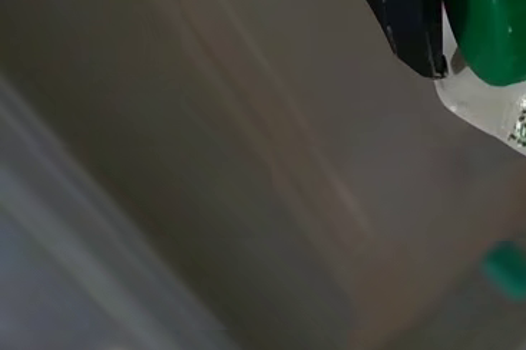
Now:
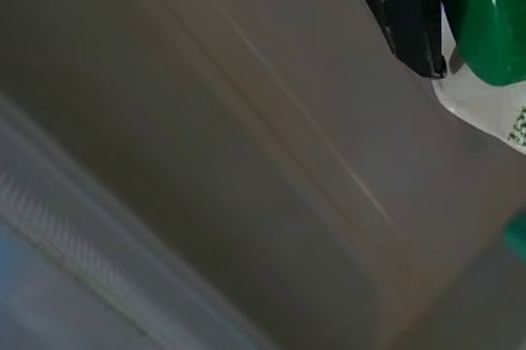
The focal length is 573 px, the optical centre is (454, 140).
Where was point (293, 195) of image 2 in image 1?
[280, 203]
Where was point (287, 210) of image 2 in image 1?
[273, 217]
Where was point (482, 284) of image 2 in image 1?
[457, 310]
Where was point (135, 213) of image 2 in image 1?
[121, 205]
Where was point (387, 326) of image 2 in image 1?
[359, 343]
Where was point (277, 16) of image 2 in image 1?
[285, 25]
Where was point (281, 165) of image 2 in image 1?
[272, 172]
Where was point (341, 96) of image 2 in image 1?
[339, 110]
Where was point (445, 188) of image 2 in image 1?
[430, 210]
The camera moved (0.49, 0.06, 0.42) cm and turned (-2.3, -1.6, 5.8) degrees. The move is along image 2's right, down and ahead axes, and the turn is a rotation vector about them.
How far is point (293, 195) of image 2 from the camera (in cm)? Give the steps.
Match in image 1: (280, 203)
Lens distortion: small
Corrected for the turn = (280, 203) rotated by (2.3, 1.6, -5.8) degrees = (304, 196)
Disparity in x = 304 - 293 = 11 px
Pixels from centre = 304 - 454 = -150 px
Depth = (focal length * move right - pixels from centre * move ahead) / disparity = (573 * 0.49 - (-150) * 0.42) / 11 = (280.77 - (-63)) / 11 = 343.77 / 11 = 31.3 cm
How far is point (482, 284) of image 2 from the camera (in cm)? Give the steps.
Match in image 1: (457, 310)
Lens distortion: small
Corrected for the turn = (457, 310) rotated by (2.3, 1.6, -5.8) degrees = (489, 283)
Disparity in x = 489 - 482 = 7 px, too small to triangulate
Estimated depth: about 37.2 cm
